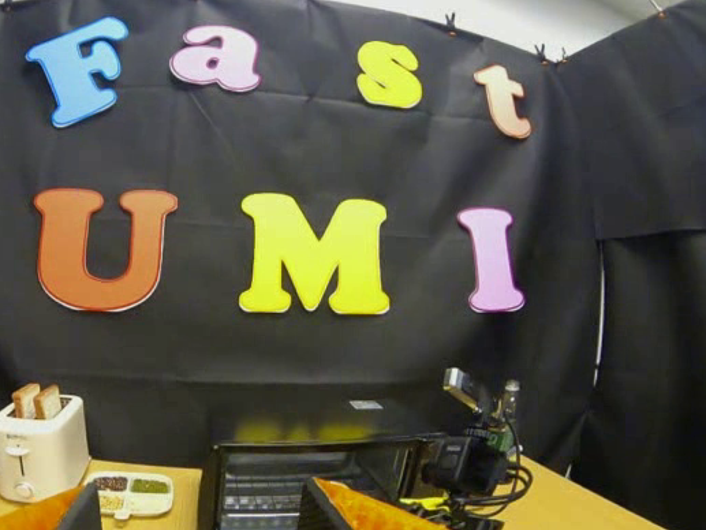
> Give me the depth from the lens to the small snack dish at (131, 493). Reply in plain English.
The small snack dish at (131, 493) is at a depth of 49.9 cm.
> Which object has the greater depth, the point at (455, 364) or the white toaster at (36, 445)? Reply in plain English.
Of the point at (455, 364) and the white toaster at (36, 445), the camera is farther from the point at (455, 364).
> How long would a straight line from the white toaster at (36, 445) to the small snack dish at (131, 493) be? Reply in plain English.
The real-world distance between the white toaster at (36, 445) and the small snack dish at (131, 493) is approximately 17.1 cm.
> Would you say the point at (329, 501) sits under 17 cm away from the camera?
Yes.
